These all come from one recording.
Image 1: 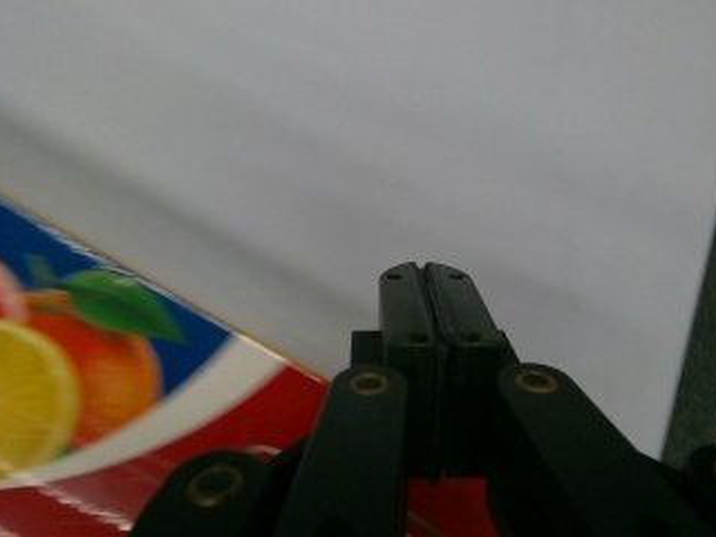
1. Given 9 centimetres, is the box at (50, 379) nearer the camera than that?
No
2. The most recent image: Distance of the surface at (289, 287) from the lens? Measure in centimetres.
16
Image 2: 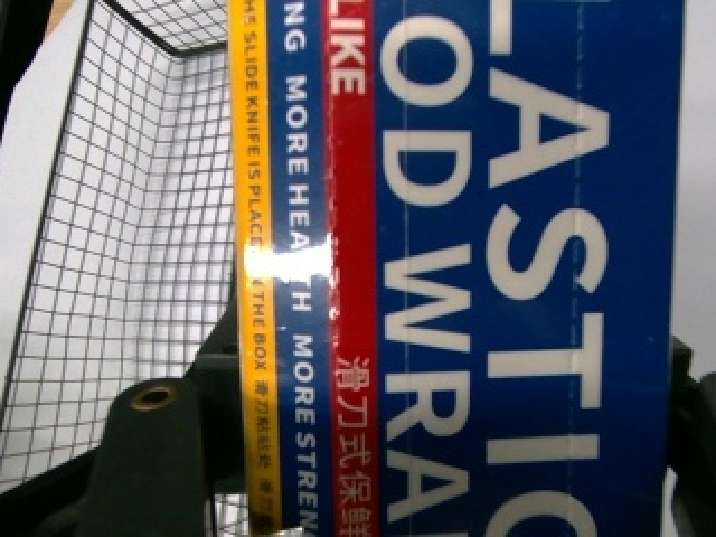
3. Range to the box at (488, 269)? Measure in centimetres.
6
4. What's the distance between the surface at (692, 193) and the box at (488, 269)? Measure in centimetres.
21
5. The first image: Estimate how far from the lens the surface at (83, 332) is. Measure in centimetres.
15
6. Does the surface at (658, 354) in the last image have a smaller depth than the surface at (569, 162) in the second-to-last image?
Yes
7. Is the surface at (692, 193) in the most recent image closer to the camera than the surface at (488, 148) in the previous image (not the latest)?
No
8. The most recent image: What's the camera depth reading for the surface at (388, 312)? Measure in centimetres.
7
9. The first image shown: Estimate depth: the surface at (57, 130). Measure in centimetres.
16
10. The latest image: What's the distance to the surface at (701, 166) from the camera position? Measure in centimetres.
22
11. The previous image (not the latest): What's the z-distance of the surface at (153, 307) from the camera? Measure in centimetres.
15
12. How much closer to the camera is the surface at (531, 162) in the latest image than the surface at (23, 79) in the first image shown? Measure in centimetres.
10
